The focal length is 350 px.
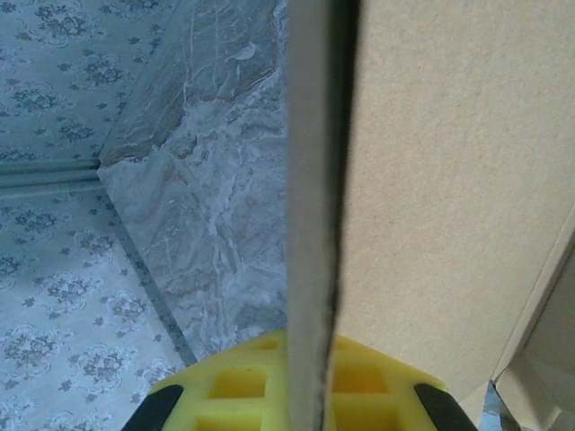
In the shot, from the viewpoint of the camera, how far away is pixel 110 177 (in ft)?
1.79

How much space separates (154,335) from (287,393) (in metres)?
0.53

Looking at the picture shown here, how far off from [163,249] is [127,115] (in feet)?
0.65

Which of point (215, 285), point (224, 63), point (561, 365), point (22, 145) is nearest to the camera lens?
point (561, 365)

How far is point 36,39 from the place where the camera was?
1.216 ft

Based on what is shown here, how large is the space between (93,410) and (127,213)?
0.874 feet

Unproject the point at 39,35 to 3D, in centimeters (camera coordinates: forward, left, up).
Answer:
(36.9, 26.7, 19.1)

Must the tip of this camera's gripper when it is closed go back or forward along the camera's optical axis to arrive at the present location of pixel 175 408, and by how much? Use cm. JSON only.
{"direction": "back", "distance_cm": 3.6}

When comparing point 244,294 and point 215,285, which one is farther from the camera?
point 215,285

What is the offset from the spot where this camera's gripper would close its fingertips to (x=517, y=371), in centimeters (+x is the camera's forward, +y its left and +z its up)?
(16.9, -16.8, -8.2)

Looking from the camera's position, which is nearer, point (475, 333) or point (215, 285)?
point (475, 333)

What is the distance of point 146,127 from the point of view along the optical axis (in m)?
0.47

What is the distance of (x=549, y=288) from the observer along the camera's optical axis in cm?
24.0

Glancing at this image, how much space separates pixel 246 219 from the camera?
0.40 metres

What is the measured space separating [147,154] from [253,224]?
0.660 ft

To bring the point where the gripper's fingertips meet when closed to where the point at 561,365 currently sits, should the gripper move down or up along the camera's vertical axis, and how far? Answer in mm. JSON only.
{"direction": "down", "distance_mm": 70}

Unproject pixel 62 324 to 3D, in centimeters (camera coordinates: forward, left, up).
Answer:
(45.7, 30.1, -14.2)

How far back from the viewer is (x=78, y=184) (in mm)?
572

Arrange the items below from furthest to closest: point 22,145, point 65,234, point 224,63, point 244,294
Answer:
1. point 65,234
2. point 22,145
3. point 244,294
4. point 224,63

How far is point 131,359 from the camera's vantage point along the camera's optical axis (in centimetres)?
48.9

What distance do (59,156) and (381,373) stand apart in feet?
2.02

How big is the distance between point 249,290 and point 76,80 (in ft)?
1.12

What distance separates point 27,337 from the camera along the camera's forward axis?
1.395 ft

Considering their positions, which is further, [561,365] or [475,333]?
[561,365]

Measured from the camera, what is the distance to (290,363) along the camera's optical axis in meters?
0.07

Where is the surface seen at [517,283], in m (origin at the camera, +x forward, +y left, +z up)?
(0.211, -0.136, -0.041)

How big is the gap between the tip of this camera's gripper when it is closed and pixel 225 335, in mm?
393
